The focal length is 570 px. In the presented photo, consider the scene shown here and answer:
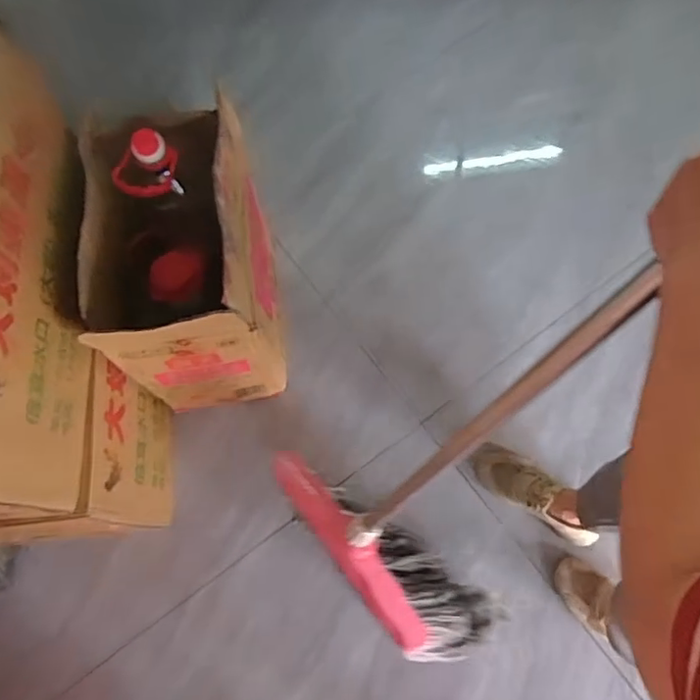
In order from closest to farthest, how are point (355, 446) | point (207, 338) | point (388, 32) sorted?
point (207, 338), point (355, 446), point (388, 32)

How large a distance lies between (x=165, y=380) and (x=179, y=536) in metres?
0.342

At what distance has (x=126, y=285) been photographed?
102.7 centimetres

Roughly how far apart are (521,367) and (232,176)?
28.21 inches

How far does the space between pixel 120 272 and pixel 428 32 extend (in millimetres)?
1296

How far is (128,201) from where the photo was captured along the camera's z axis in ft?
3.127

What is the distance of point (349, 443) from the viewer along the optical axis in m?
1.165

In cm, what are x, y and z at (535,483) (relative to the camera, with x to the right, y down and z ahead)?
(35.2, 25.4, 107.8)

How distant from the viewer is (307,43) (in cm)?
165.3

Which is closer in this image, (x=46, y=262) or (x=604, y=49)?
(x=46, y=262)

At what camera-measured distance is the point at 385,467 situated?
1.155m

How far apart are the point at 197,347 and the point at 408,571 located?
0.546m

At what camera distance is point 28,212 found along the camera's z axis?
0.773 metres

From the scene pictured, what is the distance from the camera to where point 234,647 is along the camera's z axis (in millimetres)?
1098

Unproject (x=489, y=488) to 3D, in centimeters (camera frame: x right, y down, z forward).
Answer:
(27.0, 26.8, 110.0)

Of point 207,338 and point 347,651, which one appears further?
point 347,651

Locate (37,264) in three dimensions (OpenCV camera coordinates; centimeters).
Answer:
(-43.9, -12.1, 79.9)

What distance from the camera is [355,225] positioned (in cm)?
140.7

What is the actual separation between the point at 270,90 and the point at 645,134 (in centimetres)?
113.5

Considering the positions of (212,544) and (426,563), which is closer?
(426,563)

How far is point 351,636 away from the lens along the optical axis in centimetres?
112.6

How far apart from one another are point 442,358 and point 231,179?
0.594 m

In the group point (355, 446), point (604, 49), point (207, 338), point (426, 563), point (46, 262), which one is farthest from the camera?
point (604, 49)
